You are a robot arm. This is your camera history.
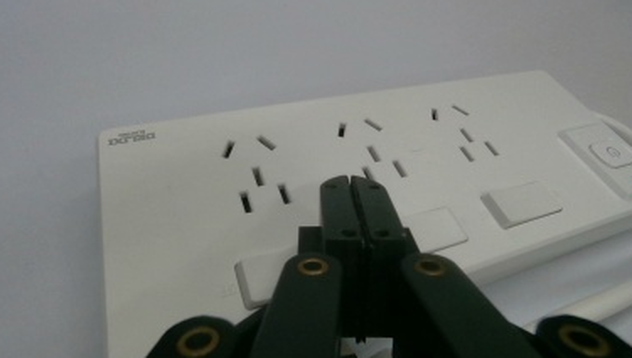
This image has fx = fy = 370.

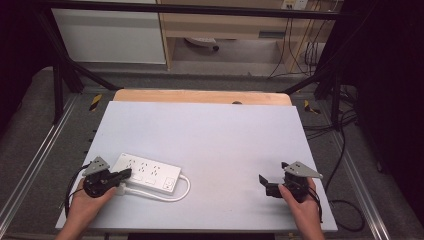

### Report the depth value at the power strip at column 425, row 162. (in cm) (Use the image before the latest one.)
around 13.8 centimeters

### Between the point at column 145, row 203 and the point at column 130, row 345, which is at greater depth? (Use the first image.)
the point at column 145, row 203

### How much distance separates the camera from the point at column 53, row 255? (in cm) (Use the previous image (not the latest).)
around 12.1 centimeters

